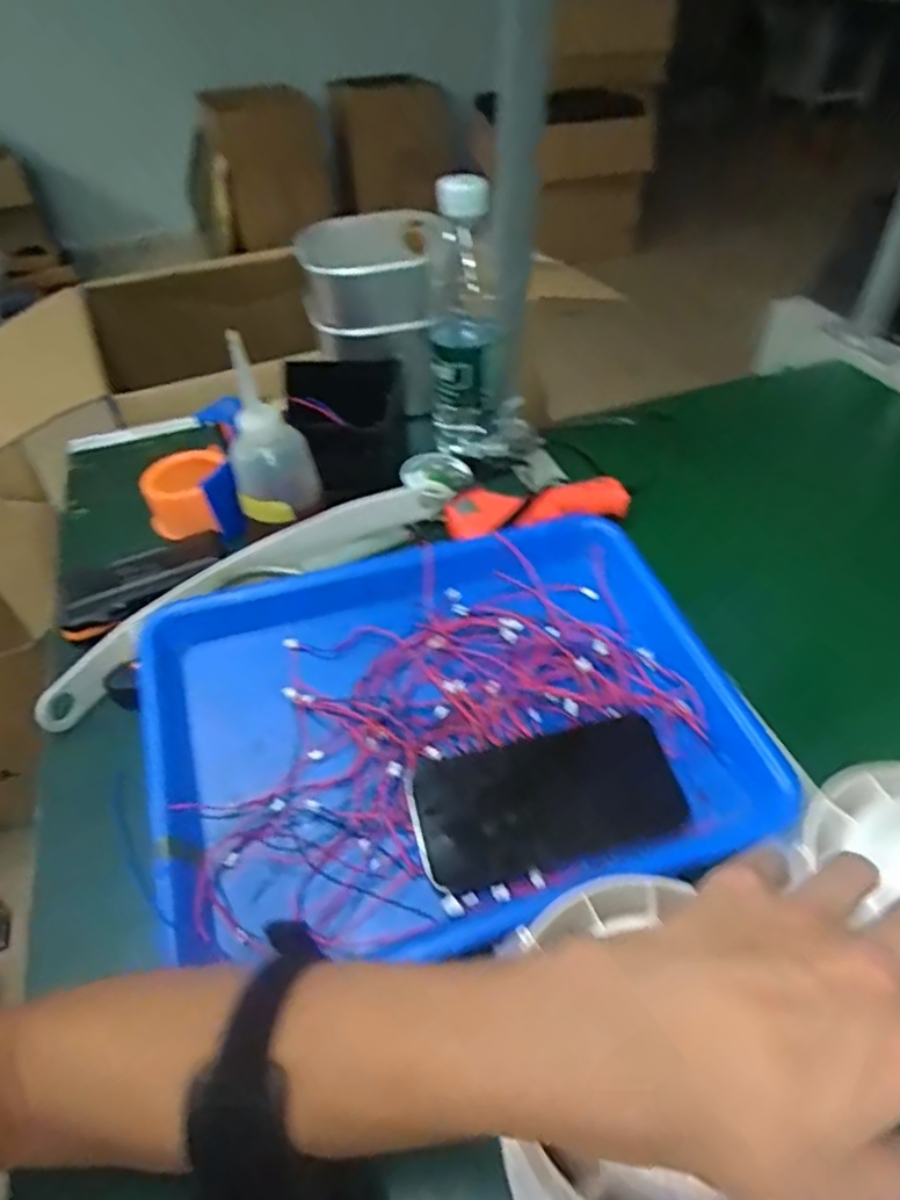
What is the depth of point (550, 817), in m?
0.384
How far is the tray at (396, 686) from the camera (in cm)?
42.5
